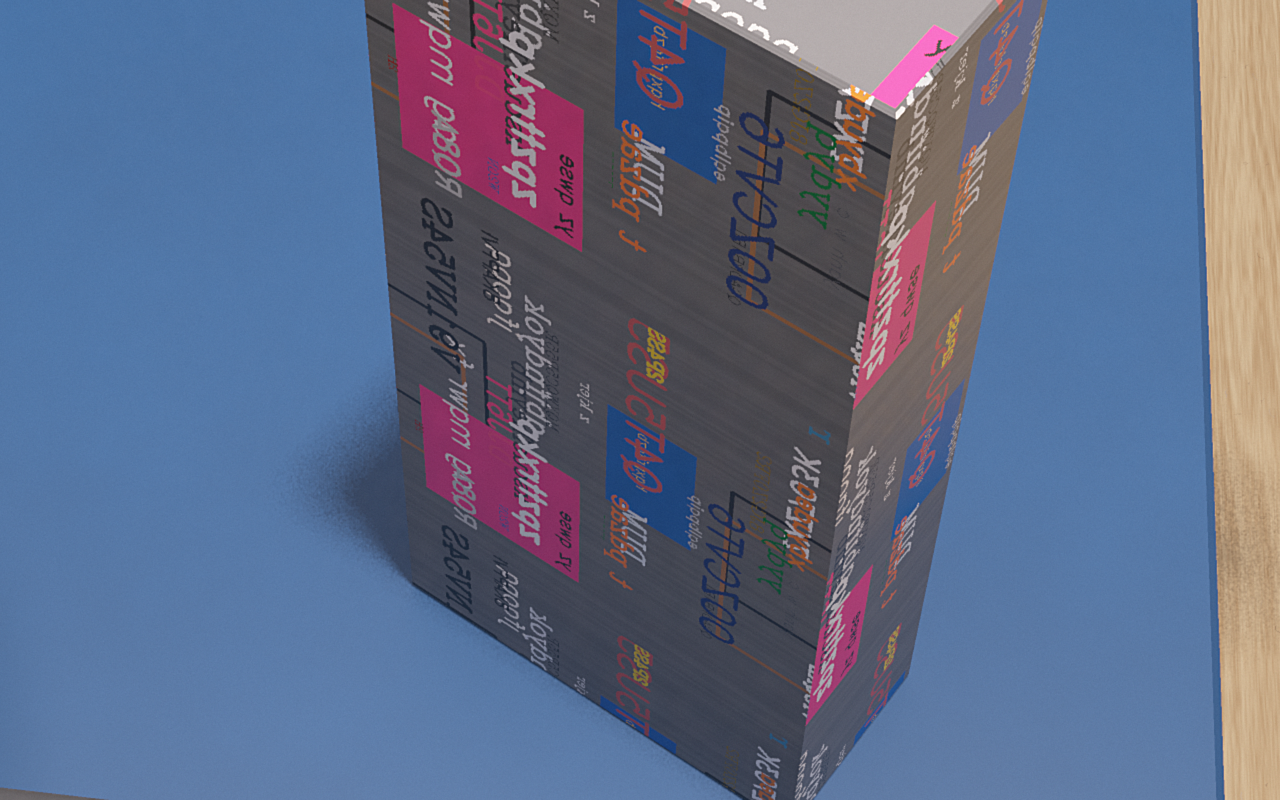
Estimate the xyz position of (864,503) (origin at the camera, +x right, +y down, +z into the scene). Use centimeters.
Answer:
(3.4, 1.6, 41.9)

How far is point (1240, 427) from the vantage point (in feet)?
4.67

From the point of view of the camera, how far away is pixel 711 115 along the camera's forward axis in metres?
0.36

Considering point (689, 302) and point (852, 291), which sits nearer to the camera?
point (852, 291)

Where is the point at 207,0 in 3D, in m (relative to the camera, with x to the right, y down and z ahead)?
(-0.096, -0.088, 0.608)

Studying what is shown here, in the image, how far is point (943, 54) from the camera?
0.34 metres

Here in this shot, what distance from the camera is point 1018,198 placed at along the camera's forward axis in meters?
0.58

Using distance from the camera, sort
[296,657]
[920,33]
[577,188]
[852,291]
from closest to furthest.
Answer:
[920,33] < [852,291] < [577,188] < [296,657]

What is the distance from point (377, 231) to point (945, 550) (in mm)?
137

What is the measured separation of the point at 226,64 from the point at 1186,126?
0.682 ft

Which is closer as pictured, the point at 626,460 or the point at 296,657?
the point at 626,460

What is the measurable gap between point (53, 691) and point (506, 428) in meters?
0.11

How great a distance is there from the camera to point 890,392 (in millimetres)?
399

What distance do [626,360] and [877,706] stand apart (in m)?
0.12

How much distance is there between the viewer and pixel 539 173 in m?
0.40

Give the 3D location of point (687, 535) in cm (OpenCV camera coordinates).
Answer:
(0.8, 2.2, 44.1)

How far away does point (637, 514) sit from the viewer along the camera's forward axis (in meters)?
0.45

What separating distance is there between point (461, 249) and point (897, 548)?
0.09 meters

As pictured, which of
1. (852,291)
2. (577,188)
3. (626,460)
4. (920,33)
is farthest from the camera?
(626,460)

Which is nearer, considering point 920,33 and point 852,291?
point 920,33

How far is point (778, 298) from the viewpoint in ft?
1.24

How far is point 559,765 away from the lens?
19.67 inches
